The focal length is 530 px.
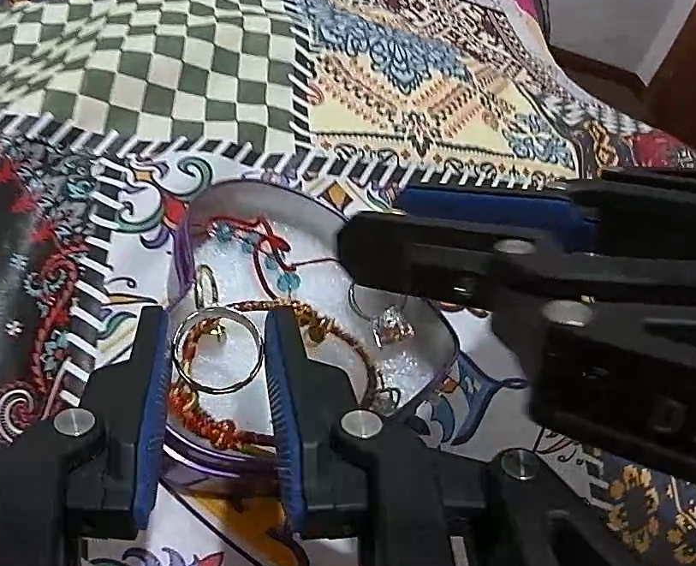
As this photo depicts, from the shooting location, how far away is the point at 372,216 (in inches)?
5.00

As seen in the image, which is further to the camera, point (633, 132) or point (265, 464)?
point (633, 132)

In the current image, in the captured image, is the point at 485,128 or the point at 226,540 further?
the point at 485,128

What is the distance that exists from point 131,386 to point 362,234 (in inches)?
2.57

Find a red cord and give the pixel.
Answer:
(263, 240)

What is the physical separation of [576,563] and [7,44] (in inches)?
12.38

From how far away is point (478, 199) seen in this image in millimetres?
135

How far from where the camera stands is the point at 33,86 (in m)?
0.184

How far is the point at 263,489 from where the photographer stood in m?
0.148

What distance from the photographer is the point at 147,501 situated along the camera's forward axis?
7.4 cm

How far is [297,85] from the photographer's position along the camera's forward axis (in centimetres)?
24.9

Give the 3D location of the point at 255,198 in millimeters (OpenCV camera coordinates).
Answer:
(-32, -29, 179)

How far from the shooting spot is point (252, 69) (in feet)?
0.788

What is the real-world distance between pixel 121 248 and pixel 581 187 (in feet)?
0.499

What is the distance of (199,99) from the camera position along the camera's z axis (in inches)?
8.81

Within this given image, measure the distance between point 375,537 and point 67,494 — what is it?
0.144 feet

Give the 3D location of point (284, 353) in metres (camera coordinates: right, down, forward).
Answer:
(-0.012, 0.014, 0.104)

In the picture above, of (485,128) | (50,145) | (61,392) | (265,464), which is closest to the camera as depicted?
(265,464)

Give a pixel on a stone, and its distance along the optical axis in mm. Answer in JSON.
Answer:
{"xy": [391, 321], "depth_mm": 172}

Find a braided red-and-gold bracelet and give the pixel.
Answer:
(220, 424)
